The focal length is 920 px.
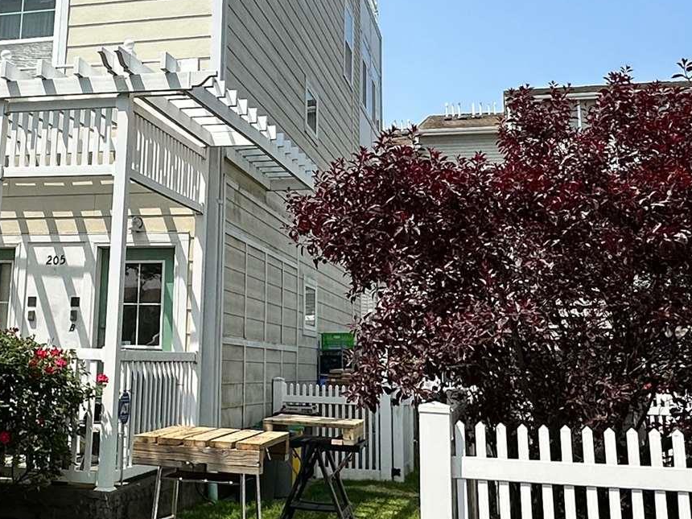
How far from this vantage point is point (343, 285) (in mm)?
17017

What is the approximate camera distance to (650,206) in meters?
4.41

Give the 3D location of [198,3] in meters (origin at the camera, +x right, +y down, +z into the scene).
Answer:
(-1.54, -2.68, 9.36)

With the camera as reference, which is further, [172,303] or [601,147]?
[172,303]

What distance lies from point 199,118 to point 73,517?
392cm

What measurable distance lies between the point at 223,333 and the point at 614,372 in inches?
208

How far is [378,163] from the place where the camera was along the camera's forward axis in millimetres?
5089

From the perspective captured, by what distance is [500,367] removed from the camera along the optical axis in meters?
5.07

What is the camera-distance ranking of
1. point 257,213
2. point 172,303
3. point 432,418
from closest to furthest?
point 432,418, point 172,303, point 257,213

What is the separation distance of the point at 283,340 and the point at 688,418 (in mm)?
8051

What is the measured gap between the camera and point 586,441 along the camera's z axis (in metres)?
4.30

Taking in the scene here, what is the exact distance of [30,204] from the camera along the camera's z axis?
927 cm

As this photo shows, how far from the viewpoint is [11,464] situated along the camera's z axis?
282 inches

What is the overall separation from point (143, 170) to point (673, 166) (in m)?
4.71

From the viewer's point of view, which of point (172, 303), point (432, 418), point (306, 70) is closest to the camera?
point (432, 418)

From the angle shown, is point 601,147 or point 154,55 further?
point 154,55

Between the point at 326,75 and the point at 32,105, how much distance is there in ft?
25.5

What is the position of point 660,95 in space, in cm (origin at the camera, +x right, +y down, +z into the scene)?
(170, -91, 529)

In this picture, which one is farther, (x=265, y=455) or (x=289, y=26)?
(x=289, y=26)

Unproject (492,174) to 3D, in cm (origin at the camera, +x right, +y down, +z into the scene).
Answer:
(75, -45, 493)

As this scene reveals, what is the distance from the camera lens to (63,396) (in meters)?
7.08

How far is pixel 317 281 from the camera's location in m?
14.9

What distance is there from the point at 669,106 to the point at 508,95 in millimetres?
998
